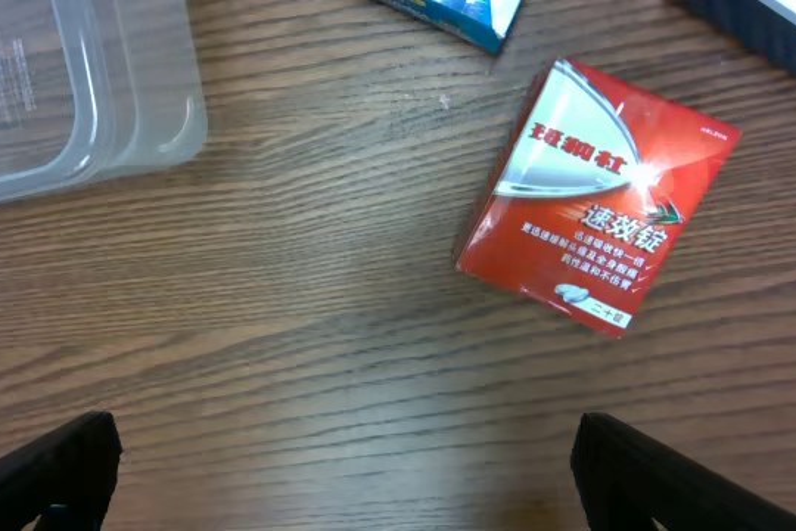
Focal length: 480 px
Q1. Would the container at (37,93) remain out ahead of the end effector after it moves 0.43m forward? (yes/no)
A1. No

Q2. What lateral offset separates the container at (37,93) from the gripper's fingertips? (in metres) Answer in a sentence.
A2. To line the gripper up with the container at (37,93), it needs to move 0.157m to the left.

Q3. If the gripper were to line up with the red packet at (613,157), would it shift left or right? Answer in a sentence.
A3. The lateral correction needed for the red packet is to the right.

Q4. Along the gripper's axis, how far is the red packet ahead of the jaws? (in metres) Answer in a sentence.
A4. Along the tool axis, the red packet sits beyond the tool tip by 0.105m.

